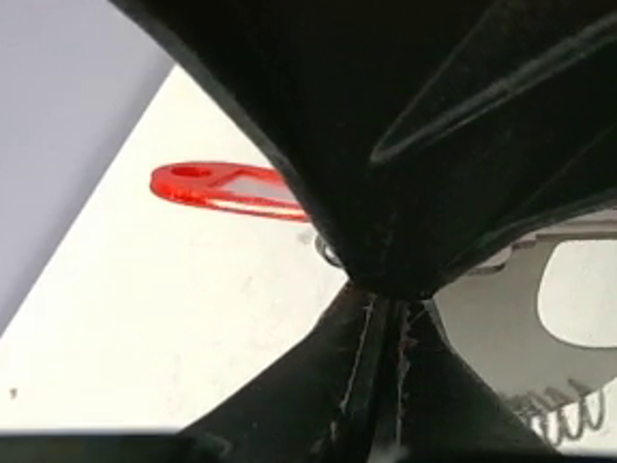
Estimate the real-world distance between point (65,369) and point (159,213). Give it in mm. 160
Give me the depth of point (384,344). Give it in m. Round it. 0.11
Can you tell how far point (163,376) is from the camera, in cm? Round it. 70
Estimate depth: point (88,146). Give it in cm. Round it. 81
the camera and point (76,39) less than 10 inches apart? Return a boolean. False
